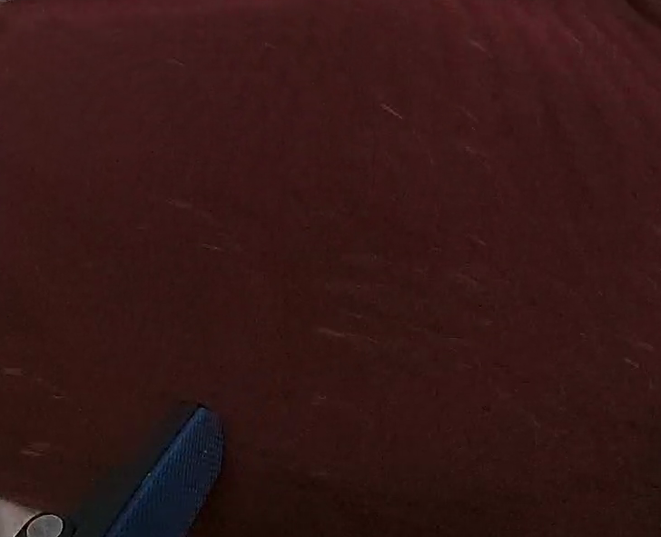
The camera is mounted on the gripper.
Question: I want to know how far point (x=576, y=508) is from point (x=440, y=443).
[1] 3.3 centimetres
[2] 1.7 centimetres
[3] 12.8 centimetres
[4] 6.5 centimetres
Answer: 1

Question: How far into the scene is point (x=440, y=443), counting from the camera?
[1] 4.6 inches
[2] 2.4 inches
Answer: 1

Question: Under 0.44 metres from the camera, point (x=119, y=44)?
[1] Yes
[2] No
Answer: 1

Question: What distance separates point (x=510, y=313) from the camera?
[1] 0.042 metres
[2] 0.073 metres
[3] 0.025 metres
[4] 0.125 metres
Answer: 4

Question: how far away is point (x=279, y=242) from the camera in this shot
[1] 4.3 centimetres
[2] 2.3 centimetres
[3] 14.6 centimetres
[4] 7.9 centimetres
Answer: 3

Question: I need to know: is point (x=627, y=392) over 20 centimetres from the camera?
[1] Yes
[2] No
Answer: 2

